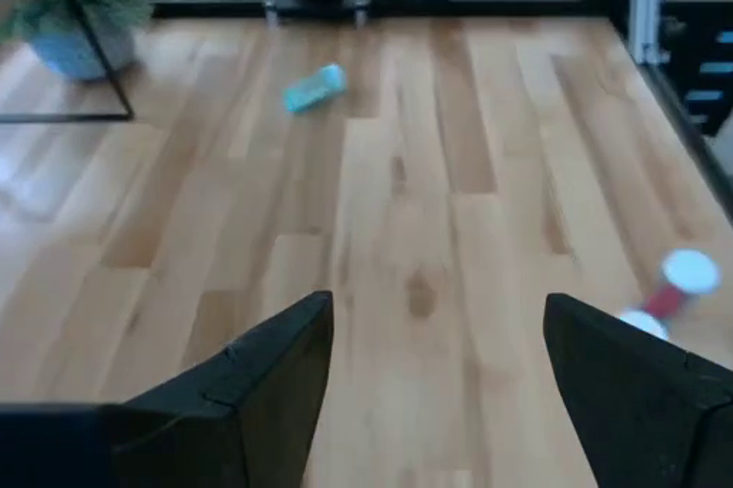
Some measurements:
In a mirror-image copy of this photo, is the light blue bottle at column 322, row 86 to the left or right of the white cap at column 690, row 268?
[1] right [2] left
[1]
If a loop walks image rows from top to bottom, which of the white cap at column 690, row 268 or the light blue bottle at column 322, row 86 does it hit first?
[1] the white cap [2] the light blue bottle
[2]
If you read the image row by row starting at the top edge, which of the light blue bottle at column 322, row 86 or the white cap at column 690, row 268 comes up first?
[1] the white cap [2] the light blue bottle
[2]
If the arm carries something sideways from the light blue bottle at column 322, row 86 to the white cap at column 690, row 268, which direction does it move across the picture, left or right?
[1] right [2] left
[1]
